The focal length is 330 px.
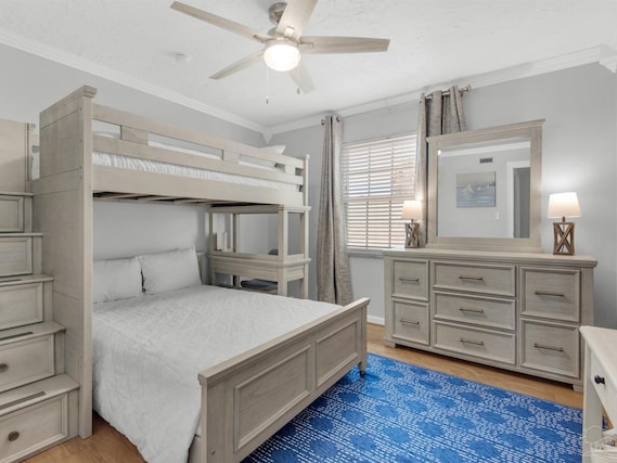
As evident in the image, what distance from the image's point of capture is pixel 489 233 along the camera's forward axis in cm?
303

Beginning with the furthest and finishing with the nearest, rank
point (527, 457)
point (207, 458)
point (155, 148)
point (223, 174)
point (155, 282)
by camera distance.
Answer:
1. point (155, 282)
2. point (223, 174)
3. point (155, 148)
4. point (527, 457)
5. point (207, 458)

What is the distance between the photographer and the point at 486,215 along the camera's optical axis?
120 inches

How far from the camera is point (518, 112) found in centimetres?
304

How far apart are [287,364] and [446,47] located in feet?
8.51

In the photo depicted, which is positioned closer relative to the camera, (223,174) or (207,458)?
(207,458)

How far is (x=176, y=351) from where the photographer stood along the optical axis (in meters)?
1.60

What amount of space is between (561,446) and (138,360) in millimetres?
2238

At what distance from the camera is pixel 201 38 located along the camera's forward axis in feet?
7.85

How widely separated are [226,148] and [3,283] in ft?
5.24

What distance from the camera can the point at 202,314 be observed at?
2.29 metres

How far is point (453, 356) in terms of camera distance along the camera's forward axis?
285cm

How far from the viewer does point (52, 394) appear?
160 cm

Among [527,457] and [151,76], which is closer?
[527,457]

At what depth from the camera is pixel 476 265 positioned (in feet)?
9.02

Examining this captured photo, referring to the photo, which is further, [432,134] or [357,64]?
[432,134]

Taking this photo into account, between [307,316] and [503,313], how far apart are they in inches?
62.3

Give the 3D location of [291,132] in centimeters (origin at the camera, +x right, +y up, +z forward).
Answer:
(-24, 135, 447)

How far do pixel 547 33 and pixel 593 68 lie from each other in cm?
65

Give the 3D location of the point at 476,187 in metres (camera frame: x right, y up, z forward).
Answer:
(1.55, 0.41, 3.10)

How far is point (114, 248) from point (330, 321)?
7.17 ft

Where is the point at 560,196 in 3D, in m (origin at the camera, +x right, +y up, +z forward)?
(1.94, 0.27, 2.63)

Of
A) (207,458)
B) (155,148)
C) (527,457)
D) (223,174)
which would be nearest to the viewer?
(207,458)
